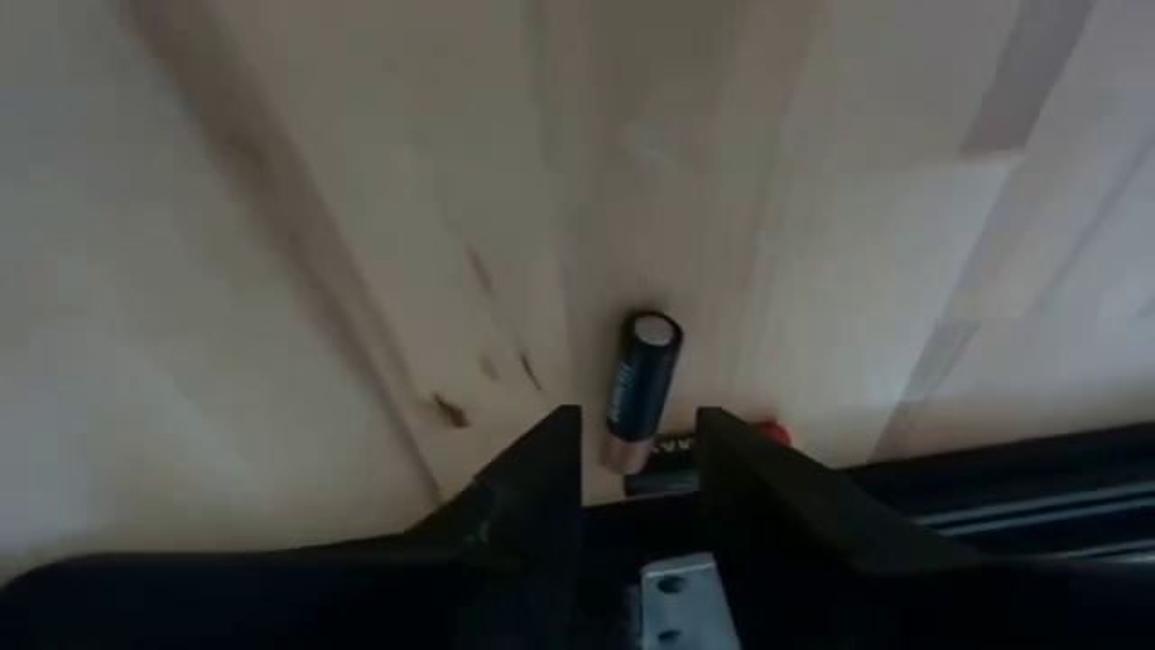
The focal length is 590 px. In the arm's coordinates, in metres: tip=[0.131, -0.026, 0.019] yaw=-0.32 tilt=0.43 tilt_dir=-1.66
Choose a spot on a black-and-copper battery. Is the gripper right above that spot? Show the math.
Black-and-copper battery: pixel (646, 340)
Going straight down, the gripper lands at: (618, 329)
Offset right in the picture ≈ 0.005 m
Offset up in the picture ≈ 0.000 m
Picture right, in the arm's axes = (cos(yaw), sin(yaw)) = (cos(-0.32), sin(-0.32)) = (0.949, -0.315)
Picture up, in the arm's axes = (-sin(yaw), cos(yaw)) = (0.315, 0.949)
Move = offset right * picture right + offset up * picture up = 0.005 * (0.949, -0.315) + 0.000 * (0.315, 0.949) = (0.005, -0.002) m
Goal = tip + move = (0.131, -0.026) + (0.005, -0.002) = (0.136, -0.028) m
Distance to move = sqrt(0.005^2 + (-0.002)^2) = 0.005 m
Lined up (within 0.02 m)? 0.005 < 0.02, so yes
